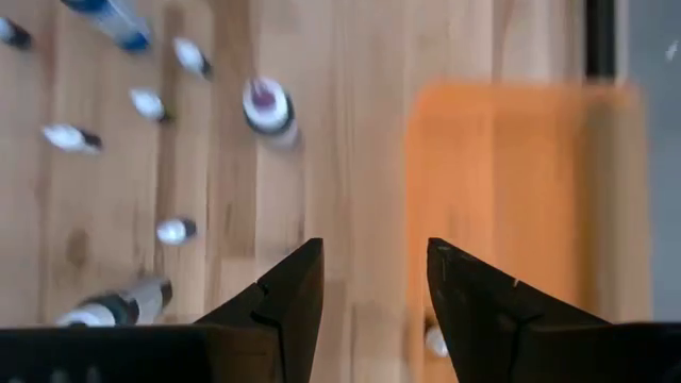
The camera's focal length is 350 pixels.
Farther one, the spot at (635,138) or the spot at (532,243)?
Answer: spot at (532,243)
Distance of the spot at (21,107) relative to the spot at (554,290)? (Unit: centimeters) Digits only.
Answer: 51.3
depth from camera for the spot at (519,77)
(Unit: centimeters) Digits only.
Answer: 33.5
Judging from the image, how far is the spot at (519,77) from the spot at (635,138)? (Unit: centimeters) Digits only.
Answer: 11.1
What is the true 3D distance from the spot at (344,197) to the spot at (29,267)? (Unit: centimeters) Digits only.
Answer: 27.9
